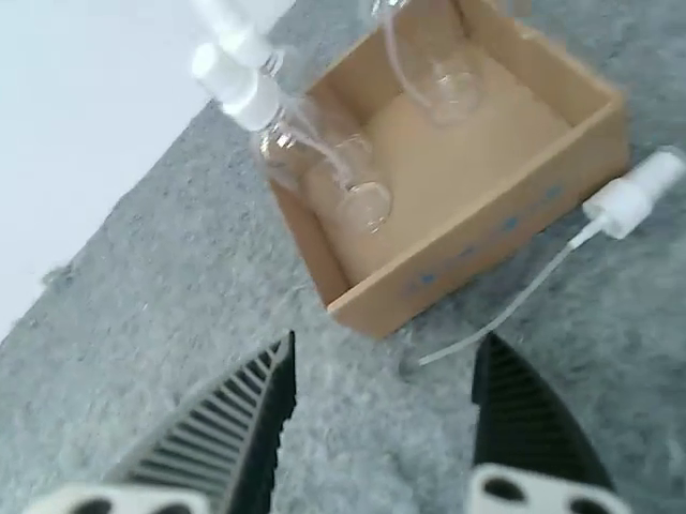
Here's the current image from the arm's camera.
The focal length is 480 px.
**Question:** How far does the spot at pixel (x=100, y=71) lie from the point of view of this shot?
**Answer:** 45.1 cm.

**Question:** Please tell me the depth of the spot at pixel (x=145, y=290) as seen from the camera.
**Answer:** 36.2 cm.

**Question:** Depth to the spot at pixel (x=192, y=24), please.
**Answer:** 45.4 cm.

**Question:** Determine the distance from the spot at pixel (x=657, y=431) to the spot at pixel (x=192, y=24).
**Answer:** 47.3 cm.

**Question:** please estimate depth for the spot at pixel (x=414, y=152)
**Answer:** 27.2 cm.

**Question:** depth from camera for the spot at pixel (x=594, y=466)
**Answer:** 7.7 cm.

